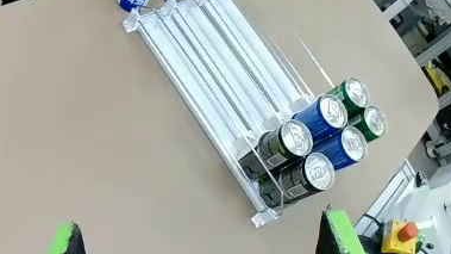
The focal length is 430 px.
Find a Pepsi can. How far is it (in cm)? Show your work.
Location: (325, 118)
Opposite edges: (312, 103), (334, 133)
Size in the image = √((334 - 312)² + (133 - 103)²) = 37 px
Real size ≈ 5.2 cm
Depth = focal length × real size / size in the image = 430 × 5.2 / 37 = 60.4 cm
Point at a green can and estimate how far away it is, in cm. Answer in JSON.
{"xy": [351, 92], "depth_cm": 61.3}
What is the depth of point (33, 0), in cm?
63.2
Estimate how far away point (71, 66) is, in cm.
61.2
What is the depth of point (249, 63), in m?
0.742
